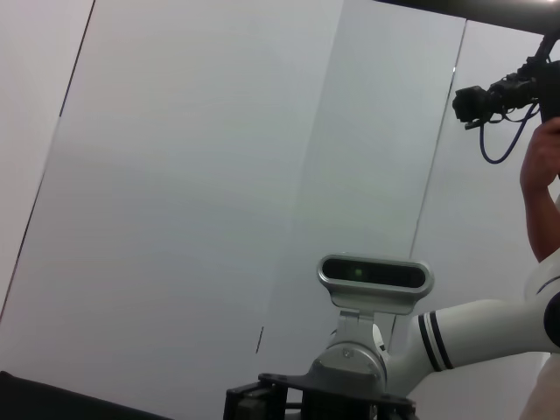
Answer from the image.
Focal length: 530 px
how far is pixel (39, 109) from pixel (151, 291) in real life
About 30.4 centimeters.
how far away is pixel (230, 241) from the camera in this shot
About 79.7 centimeters.
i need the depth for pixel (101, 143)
About 80.4 centimeters.
